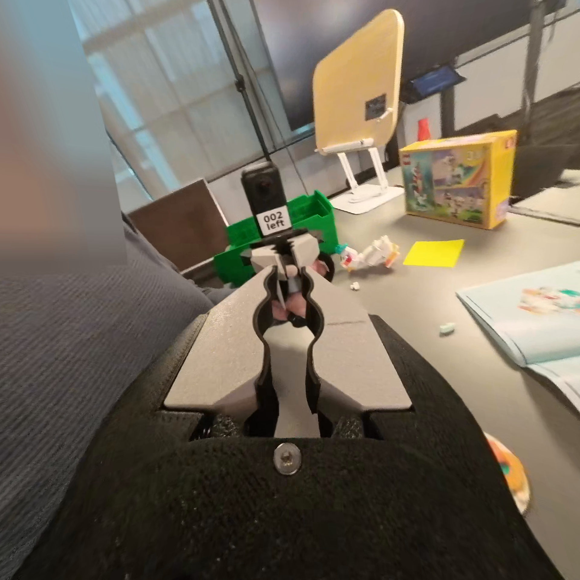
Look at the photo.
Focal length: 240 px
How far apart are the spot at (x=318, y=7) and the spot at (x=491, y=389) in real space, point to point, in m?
1.808m.
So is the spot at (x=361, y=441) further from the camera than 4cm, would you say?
Yep.
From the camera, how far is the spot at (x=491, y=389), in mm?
235mm.
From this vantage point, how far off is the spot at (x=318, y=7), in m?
1.222m.
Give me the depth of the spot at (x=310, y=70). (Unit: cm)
133.8cm.
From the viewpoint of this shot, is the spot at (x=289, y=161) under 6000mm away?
Yep.
